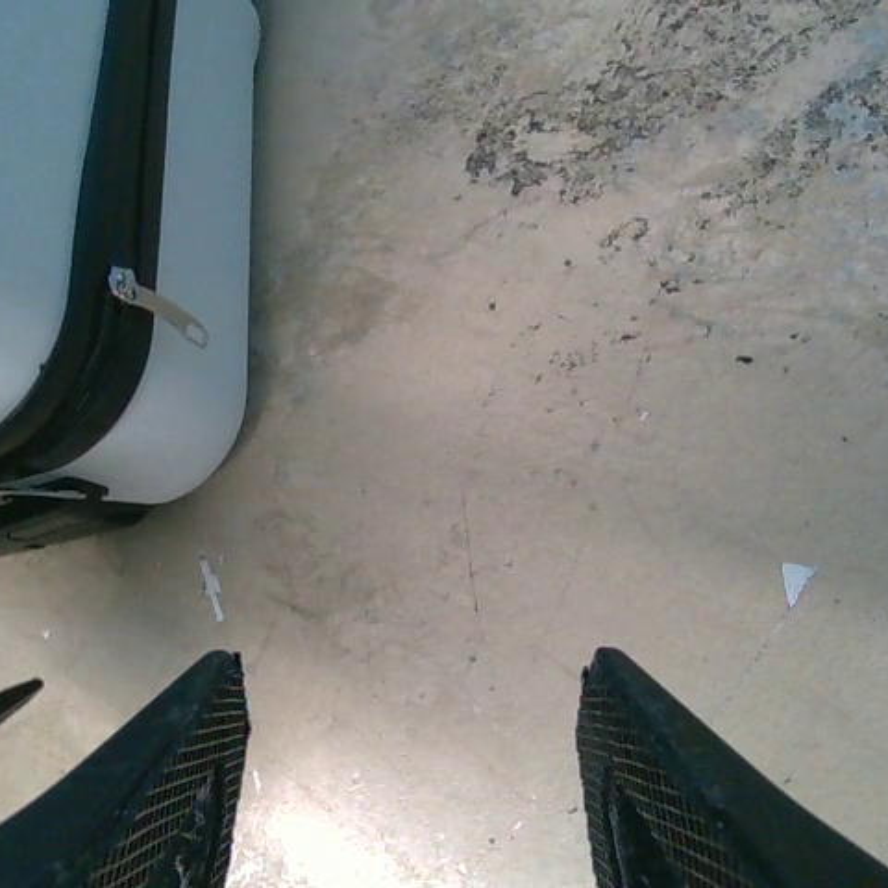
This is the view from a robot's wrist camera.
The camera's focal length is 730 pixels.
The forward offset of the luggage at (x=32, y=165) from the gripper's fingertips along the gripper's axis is 0.192m.
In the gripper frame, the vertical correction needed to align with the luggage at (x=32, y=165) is 0.042m up.
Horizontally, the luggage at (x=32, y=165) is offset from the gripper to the left.
